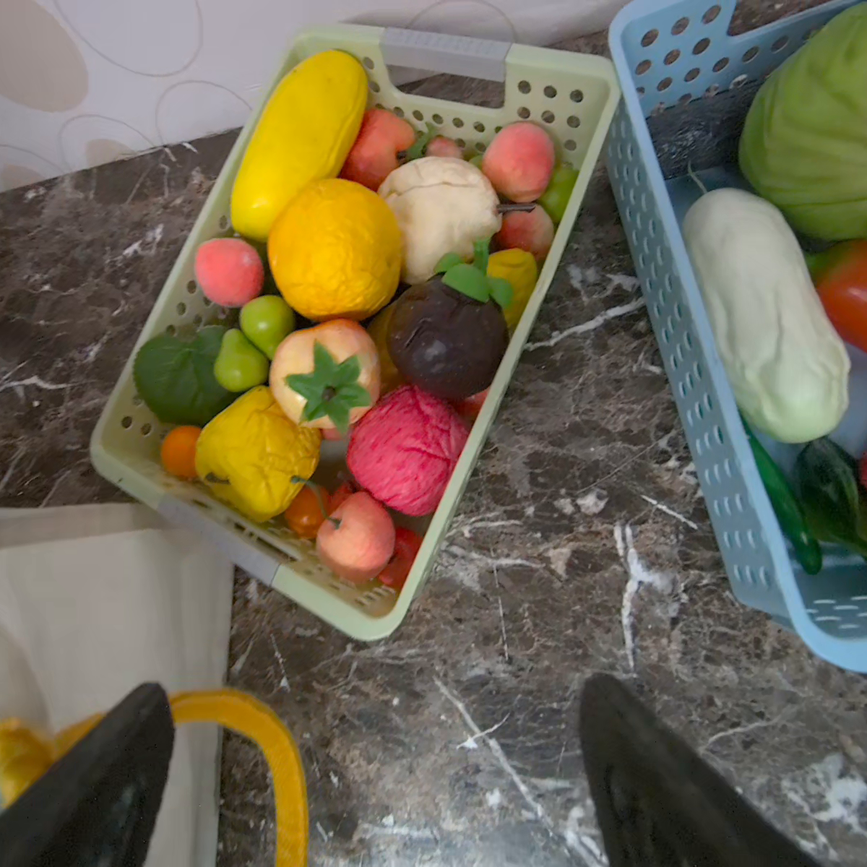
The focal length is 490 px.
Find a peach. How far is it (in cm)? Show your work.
Position in the image: (519, 157)
Opposite edges: (492, 141), (549, 180)
Span in the image = √((549 − 492)² + (180 − 141)²) = 69 px
Actual span ≈ 3.9 cm
Distance from the camera = focal length × actual span / span in the image = 490 × 3.9 / 69 = 27.7 cm
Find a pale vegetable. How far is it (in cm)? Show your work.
Position in the image: (779, 344)
Opposite edges: (718, 189), (815, 438)
Span in the image = √((815 − 718)² + (438 − 189)²) = 267 px
Actual span ≈ 12.4 cm
Distance from the camera = focal length × actual span / span in the image = 490 × 12.4 / 267 = 22.8 cm
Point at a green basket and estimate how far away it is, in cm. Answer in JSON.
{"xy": [558, 85], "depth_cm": 26.0}
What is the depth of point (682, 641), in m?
0.26
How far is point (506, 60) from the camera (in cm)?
26.4
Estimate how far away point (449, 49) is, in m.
0.28
